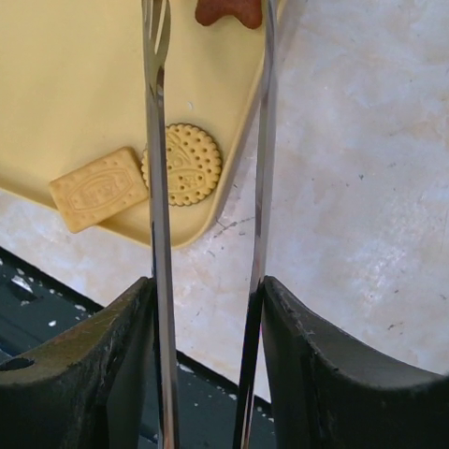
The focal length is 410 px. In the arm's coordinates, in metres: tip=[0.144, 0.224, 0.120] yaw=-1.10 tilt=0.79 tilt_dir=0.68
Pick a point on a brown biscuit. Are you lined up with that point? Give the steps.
Brown biscuit: pixel (101, 187)
Spot straight below the gripper: (247, 242)
Error right in the image: about -0.088 m
Error up in the image: about 0.035 m
Image right, in the arm's axes = (cos(yaw), sin(yaw)) = (cos(-1.10), sin(-1.10)) = (0.454, -0.891)
Image up, in the arm's axes = (-sin(yaw), cos(yaw)) = (0.891, 0.454)
Move = error right * image right + error up * image up = -0.088 * (0.454, -0.891) + 0.035 * (0.891, 0.454) = (-0.009, 0.094) m
Target = tip + move = (0.144, 0.224) + (-0.009, 0.094) = (0.135, 0.318) m
Distance to move = sqrt((-0.009)^2 + 0.094^2) = 0.094 m
Lined up (within 0.02 m)? 0.094 >= 0.02, so no
